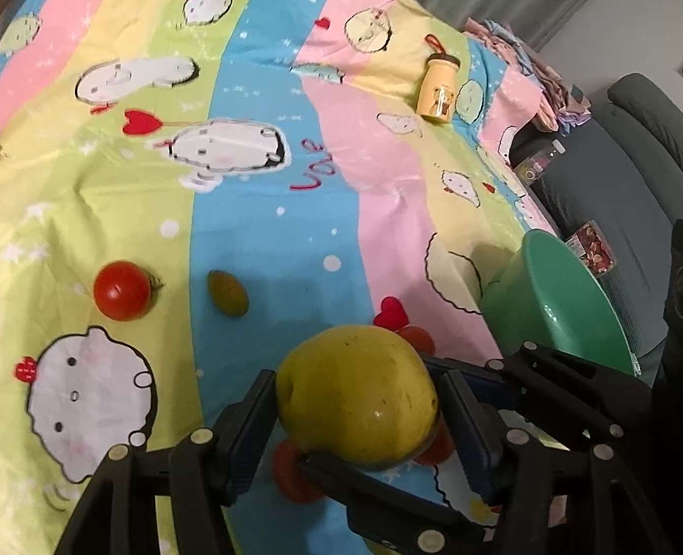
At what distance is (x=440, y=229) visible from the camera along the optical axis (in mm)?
300

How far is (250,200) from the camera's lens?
0.188 metres

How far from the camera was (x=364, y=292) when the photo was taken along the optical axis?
8.37 inches

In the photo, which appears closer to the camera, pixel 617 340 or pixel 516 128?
pixel 617 340

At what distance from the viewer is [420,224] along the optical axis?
0.818ft

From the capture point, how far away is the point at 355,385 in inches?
3.43

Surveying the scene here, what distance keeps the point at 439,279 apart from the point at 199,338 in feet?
0.560

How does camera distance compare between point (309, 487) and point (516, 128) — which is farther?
point (516, 128)

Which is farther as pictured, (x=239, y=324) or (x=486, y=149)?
(x=486, y=149)

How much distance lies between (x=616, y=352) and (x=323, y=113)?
1.423ft

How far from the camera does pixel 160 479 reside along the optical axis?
0.059 m

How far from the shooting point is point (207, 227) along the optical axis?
0.174 meters

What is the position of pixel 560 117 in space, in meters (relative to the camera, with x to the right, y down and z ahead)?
(0.561, -0.439, 0.582)

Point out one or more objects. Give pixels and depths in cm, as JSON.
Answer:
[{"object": "green bowl", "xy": [561, 306], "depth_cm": 29.2}, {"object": "yellow pear", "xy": [357, 396], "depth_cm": 8.5}]

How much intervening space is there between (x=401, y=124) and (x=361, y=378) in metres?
0.425

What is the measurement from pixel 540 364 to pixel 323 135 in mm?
284

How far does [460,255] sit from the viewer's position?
11.28 inches

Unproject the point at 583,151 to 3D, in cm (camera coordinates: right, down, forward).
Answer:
(66.6, -37.4, 61.4)
